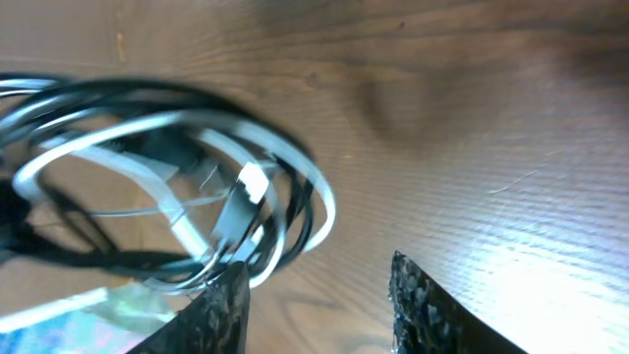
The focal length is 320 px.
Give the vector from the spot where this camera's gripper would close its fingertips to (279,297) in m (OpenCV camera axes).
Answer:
(-0.035, 0.099, 0.254)

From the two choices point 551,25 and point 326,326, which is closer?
point 551,25

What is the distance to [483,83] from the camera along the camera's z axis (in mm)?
162

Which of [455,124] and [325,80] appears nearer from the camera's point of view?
[455,124]

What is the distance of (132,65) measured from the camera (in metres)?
0.746

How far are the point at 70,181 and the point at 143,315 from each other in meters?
0.440

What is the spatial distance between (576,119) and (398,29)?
10.8 cm

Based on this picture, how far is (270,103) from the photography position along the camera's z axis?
314 millimetres

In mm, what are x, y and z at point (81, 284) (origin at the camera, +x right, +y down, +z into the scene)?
(-605, 286, 828)

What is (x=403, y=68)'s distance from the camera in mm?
197

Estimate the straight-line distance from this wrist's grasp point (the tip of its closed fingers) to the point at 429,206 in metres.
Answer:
0.125

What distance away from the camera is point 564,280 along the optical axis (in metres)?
0.146

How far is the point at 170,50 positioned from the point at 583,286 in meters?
0.582

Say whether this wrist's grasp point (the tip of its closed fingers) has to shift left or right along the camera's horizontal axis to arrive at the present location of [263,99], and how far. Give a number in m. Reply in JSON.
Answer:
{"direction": "left", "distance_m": 0.048}

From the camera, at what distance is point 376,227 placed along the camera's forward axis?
0.751 feet

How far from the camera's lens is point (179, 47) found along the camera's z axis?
491 millimetres

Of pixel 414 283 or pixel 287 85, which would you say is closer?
pixel 414 283

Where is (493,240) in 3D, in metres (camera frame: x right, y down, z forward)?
(0.097, 0.034, 0.168)

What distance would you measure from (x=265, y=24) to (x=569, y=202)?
0.910ft

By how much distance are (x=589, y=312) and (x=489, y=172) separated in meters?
0.074

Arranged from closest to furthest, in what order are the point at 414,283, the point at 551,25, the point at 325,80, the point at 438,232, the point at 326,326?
1. the point at 414,283
2. the point at 551,25
3. the point at 438,232
4. the point at 325,80
5. the point at 326,326

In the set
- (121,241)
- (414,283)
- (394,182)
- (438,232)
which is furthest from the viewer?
(121,241)

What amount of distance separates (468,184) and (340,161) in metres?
0.099

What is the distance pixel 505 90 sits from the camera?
15.5 cm

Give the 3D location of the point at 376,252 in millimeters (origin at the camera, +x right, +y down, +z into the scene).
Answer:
(48, 56, 232)

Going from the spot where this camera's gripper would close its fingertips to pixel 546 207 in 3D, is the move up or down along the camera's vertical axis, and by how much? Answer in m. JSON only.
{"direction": "up", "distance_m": 0.020}

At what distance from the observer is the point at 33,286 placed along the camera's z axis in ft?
2.514
